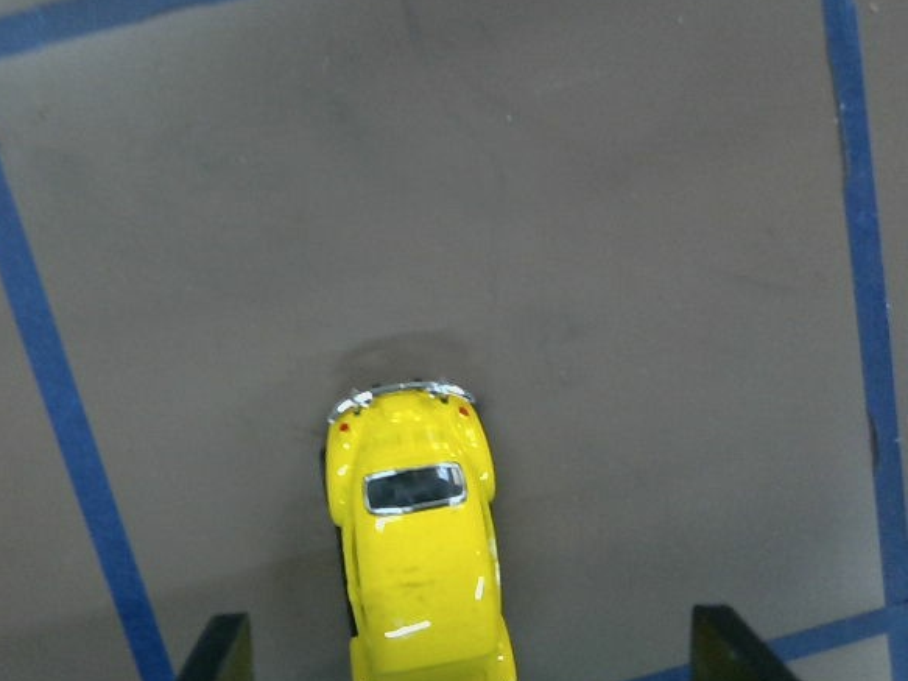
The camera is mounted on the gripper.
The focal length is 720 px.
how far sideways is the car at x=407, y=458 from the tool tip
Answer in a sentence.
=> The horizontal offset in the image from the tool tip to the car at x=407, y=458 is 0.014 m left.
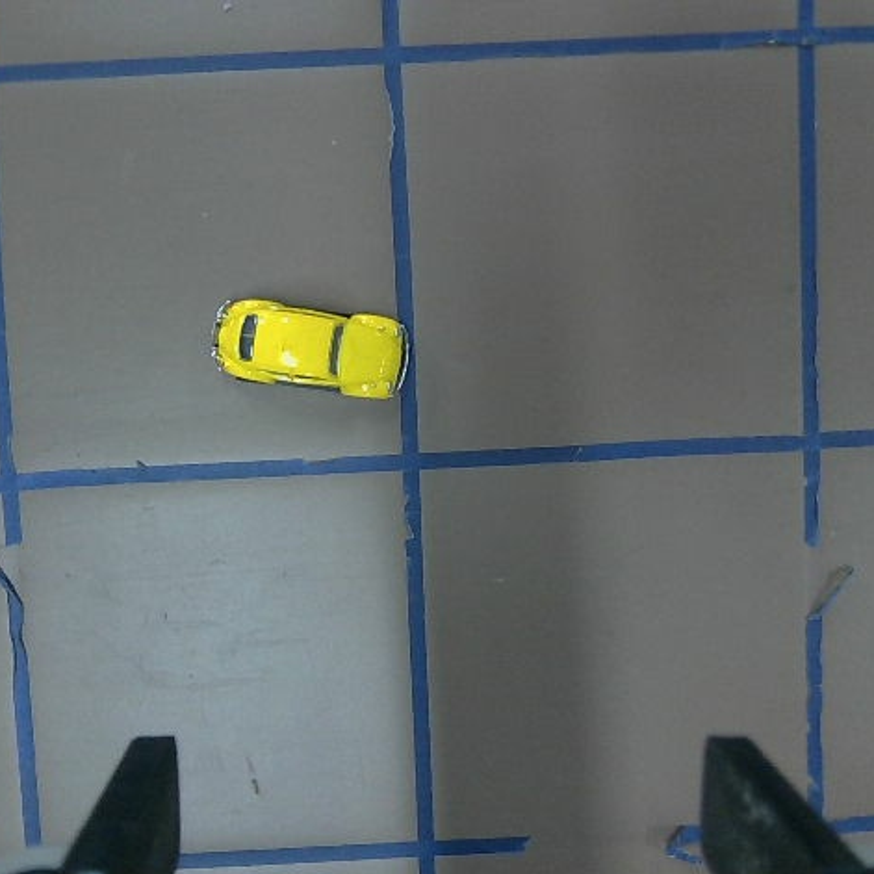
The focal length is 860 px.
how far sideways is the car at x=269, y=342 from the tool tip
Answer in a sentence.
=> The horizontal offset in the image from the tool tip to the car at x=269, y=342 is 0.067 m left.
